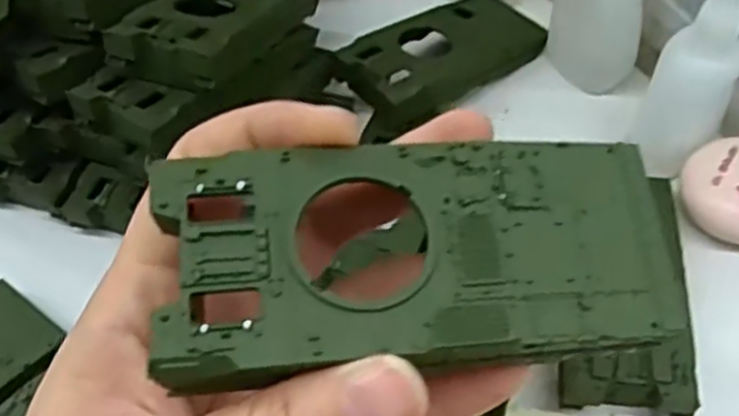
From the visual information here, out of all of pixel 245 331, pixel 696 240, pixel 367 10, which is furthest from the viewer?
pixel 367 10

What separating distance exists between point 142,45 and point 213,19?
31mm

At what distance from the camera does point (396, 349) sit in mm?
138

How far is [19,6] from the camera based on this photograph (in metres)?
0.313

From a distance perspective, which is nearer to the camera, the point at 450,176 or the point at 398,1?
the point at 450,176

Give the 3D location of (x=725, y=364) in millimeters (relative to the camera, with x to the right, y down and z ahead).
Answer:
(133, 58, 270)

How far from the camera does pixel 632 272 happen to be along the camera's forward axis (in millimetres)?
153

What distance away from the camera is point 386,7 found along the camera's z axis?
0.446m

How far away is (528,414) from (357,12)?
26.3 centimetres

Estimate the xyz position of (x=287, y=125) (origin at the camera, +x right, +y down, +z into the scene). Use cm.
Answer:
(-1.7, -1.7, 15.6)

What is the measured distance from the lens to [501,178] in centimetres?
15.6

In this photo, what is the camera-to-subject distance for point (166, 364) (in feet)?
0.442

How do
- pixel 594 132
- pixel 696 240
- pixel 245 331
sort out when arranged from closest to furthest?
pixel 245 331 → pixel 696 240 → pixel 594 132

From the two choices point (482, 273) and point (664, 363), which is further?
point (664, 363)

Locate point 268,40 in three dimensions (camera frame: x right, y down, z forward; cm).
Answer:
(-4.2, -7.1, 32.5)

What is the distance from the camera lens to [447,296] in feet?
0.470

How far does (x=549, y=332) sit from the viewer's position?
14.3 cm

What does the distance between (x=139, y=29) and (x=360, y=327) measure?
0.197 metres

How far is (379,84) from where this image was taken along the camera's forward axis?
1.080 feet

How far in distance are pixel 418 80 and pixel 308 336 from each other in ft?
0.695

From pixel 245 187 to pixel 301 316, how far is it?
0.029m

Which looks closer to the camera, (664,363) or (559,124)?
(664,363)
